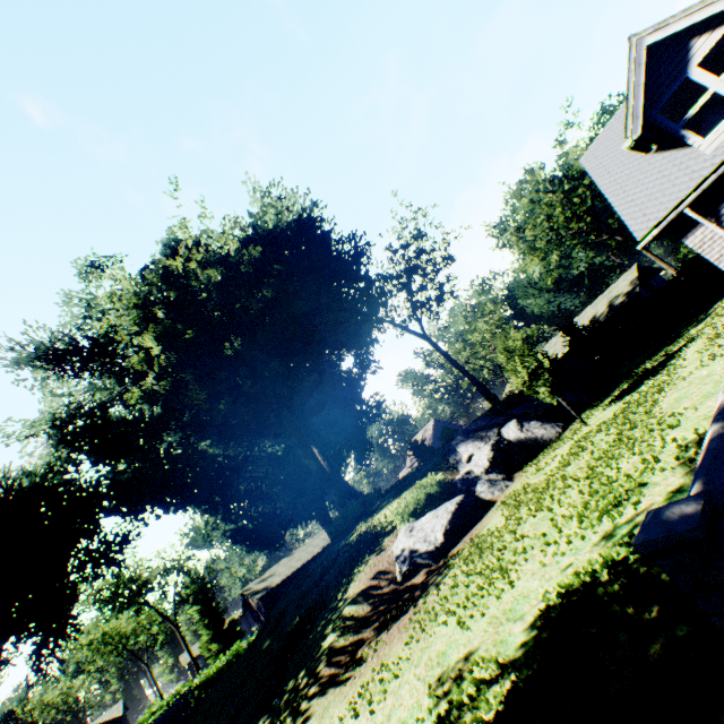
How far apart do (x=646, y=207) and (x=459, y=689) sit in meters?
12.0

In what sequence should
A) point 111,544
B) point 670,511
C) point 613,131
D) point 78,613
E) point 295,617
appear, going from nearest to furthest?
point 670,511 < point 613,131 < point 295,617 < point 111,544 < point 78,613

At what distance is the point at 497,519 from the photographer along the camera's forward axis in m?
11.3

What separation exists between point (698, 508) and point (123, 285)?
28.2 m

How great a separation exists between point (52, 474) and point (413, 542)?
3142 cm

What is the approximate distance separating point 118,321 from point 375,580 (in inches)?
954

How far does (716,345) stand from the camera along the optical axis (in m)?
10.3

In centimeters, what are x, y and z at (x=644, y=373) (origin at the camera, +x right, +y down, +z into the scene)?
(1215, 51, 1559)

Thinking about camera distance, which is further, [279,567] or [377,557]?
[279,567]

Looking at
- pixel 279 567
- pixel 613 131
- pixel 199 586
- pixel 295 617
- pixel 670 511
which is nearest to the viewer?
pixel 670 511

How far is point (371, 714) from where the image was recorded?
5.82 meters

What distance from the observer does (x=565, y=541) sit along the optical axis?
617 centimetres

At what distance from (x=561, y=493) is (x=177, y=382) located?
29.0 m

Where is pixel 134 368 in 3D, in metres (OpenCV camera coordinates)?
(-18.18, 0.50, 28.88)

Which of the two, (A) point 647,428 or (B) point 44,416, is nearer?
(A) point 647,428

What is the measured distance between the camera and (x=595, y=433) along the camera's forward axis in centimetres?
1198

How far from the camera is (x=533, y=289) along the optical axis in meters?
75.4

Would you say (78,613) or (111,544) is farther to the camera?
(78,613)

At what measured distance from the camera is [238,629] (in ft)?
199

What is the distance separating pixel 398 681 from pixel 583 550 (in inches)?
151

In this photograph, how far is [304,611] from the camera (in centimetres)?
1591

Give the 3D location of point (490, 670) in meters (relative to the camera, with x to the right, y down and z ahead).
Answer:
(1.64, 3.93, 4.62)

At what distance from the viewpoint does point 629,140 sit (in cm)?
914
